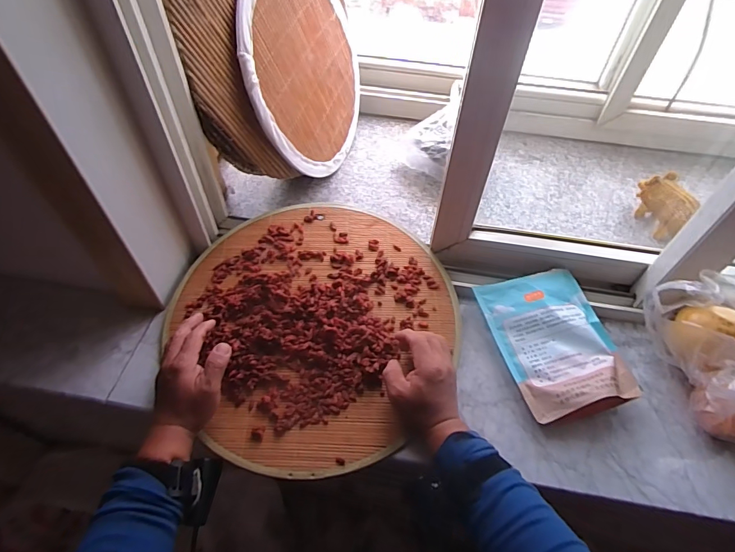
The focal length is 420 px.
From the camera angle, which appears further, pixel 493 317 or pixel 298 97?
pixel 298 97

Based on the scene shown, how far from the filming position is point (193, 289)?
612 millimetres

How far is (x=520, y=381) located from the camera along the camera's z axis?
545 mm

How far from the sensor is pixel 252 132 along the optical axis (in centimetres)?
65.3

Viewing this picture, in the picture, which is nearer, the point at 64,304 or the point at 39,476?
the point at 64,304

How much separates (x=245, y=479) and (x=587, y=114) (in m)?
1.042

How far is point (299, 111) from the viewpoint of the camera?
71.8 cm

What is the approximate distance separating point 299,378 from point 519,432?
11.26 inches

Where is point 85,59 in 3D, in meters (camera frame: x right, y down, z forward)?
(-0.279, -0.213, 0.412)

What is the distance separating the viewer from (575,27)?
0.869 m

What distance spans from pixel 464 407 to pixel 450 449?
0.103m

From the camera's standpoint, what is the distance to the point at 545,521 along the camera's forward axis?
1.260ft

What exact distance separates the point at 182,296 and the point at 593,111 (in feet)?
2.943

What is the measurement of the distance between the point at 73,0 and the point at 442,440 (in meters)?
0.568

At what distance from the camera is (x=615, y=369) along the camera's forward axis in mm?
546

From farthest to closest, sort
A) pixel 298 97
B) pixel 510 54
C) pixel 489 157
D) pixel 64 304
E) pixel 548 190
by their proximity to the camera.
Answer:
1. pixel 548 190
2. pixel 298 97
3. pixel 64 304
4. pixel 489 157
5. pixel 510 54

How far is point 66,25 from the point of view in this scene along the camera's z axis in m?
0.385

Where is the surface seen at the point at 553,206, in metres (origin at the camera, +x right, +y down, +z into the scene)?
(0.362, -0.136, 0.808)

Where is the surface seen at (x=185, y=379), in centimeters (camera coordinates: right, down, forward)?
(-20.6, 11.6, 47.0)

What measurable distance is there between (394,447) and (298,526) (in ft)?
1.808

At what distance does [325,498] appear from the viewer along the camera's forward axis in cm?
93.5

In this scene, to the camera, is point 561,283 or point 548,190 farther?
point 548,190

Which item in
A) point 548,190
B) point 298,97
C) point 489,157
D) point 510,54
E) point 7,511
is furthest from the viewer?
point 7,511
